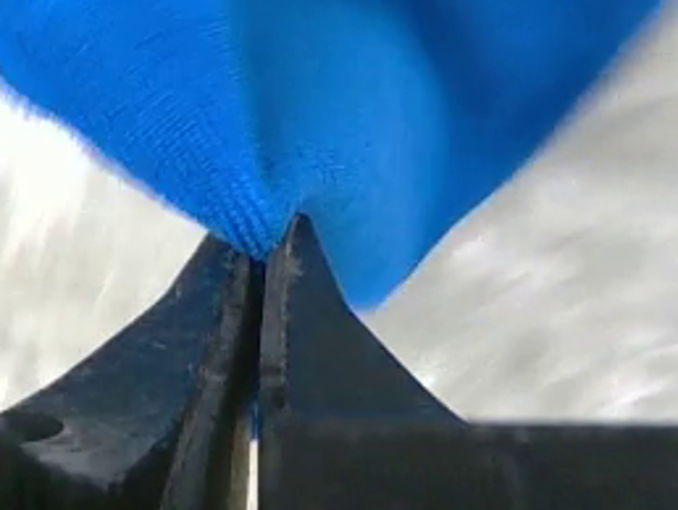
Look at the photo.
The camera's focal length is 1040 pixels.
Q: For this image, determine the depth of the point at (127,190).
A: 0.310 metres
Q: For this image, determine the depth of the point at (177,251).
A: 0.316 metres
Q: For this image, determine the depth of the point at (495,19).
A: 0.290 metres
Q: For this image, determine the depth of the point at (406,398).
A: 0.086 metres
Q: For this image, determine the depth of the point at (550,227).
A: 0.314 metres
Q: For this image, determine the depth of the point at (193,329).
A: 0.100 metres
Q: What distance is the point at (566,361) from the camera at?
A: 0.327 metres
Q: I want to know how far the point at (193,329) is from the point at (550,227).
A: 0.228 metres
